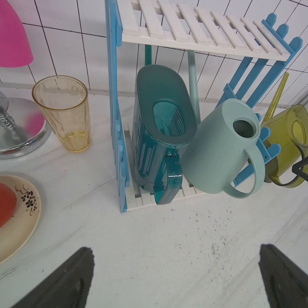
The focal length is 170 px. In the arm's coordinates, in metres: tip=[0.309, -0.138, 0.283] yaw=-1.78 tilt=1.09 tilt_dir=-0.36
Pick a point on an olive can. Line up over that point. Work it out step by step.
Olive can: at (286, 160)
Spot straight below the gripper: (127, 271)
Offset right in the picture: about 0.314 m
Offset up in the picture: about 0.196 m
Picture right, in the arm's axes = (cos(yaw), sin(yaw)) = (cos(-1.78), sin(-1.78)) = (-0.208, -0.978)
Picture up, in the arm's axes = (-sin(yaw), cos(yaw)) = (0.978, -0.208)
Move = offset right * picture right + offset up * picture up = 0.314 * (-0.208, -0.978) + 0.196 * (0.978, -0.208) = (0.126, -0.348) m
New position = tip + move = (0.309, -0.138) + (0.126, -0.348) = (0.435, -0.486) m
Length of the move = sqrt(0.126^2 + (-0.348)^2) = 0.370 m
Lined up before moving (within 0.02 m)? 0.370 >= 0.02, so no
